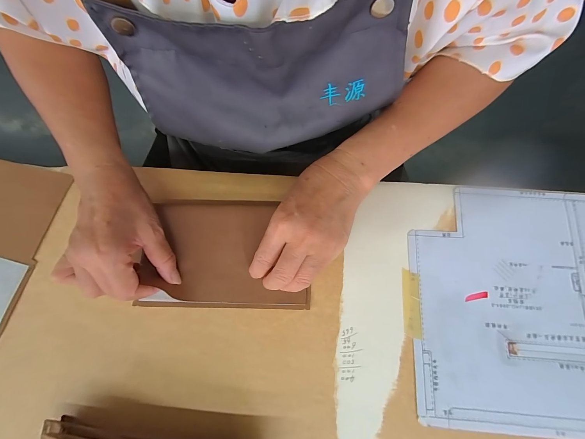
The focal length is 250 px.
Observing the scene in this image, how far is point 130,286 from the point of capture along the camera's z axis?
0.23m

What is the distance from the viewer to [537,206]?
293 millimetres

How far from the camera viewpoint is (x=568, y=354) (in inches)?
9.97

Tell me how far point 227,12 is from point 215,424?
33.9cm

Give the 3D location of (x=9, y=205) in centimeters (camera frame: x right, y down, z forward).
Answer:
(-34.3, -1.7, 30.4)

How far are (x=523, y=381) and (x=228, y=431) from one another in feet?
0.95

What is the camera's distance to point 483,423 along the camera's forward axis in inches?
9.46

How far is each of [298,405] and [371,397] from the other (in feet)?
0.24

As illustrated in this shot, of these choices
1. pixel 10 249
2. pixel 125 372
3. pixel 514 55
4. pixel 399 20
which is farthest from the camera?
pixel 10 249

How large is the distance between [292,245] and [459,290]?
19.5 centimetres

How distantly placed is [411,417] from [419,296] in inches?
4.52

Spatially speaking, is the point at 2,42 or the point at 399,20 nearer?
the point at 399,20

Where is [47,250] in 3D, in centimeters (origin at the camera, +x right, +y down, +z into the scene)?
(-28.2, 3.5, 28.9)

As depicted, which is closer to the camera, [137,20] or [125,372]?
[137,20]

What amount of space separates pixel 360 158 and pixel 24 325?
1.279 ft

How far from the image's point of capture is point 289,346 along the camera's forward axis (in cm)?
26.1

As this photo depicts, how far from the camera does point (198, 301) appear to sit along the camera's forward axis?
0.27m

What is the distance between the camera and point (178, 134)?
282mm

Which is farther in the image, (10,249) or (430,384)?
(10,249)

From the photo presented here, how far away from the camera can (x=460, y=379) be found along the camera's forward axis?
24.8cm

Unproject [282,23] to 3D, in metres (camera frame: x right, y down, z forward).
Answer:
(-0.006, -0.121, 0.155)

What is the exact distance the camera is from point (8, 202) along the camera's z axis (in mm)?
306

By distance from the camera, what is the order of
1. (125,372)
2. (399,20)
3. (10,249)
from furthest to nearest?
(10,249), (125,372), (399,20)
